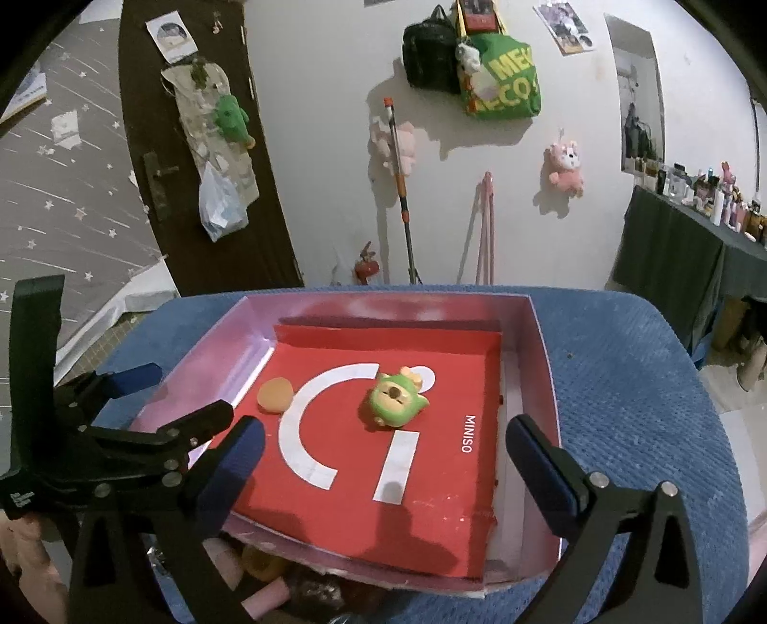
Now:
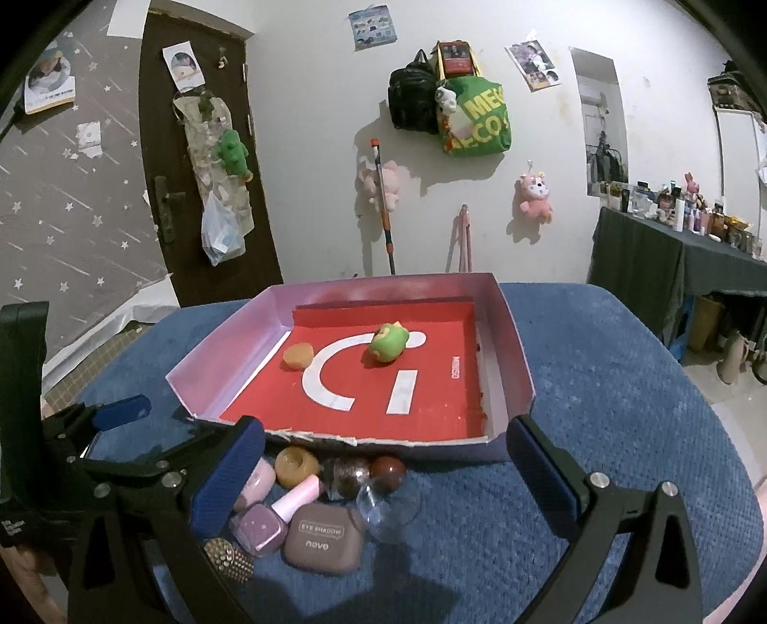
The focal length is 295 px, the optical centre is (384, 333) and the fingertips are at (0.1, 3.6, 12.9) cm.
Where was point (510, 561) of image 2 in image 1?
out of view
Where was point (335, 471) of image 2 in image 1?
[303, 590]
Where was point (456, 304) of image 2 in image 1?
[479, 333]
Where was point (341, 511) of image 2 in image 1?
out of view
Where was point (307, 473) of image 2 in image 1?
[274, 575]
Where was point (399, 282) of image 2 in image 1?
[408, 297]
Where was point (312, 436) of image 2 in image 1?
[276, 552]
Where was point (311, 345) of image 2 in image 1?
[290, 381]
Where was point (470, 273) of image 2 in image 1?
[498, 288]
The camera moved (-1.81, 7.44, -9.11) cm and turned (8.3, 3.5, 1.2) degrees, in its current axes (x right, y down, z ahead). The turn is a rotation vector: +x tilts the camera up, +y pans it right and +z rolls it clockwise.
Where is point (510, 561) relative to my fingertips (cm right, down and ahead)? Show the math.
Same point in image 1: out of view, so can't triangulate
Depth ≈ 12.8 cm
Right of the camera ≈ 7.8 cm
Down from the camera ≈ 14.0 cm
From the fingertips = (right, down, depth) - fingertips = (7.8, 14.0, 12.8) - (0.1, 3.6, 12.9) = (7.7, 10.4, -0.1) cm
Between the fingers? no
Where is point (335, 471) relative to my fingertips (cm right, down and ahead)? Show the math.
Same point in image 1: (303, 590)
Lens distortion: too large to triangulate
Depth ≈ 18.7 cm
Right of the camera ≈ -3.4 cm
Down from the camera ≈ 9.6 cm
From the fingertips = (right, down, depth) - fingertips = (-3.4, 9.6, 18.7) - (0.1, 3.6, 12.9) = (-3.5, 6.0, 5.8) cm
Between the fingers? no
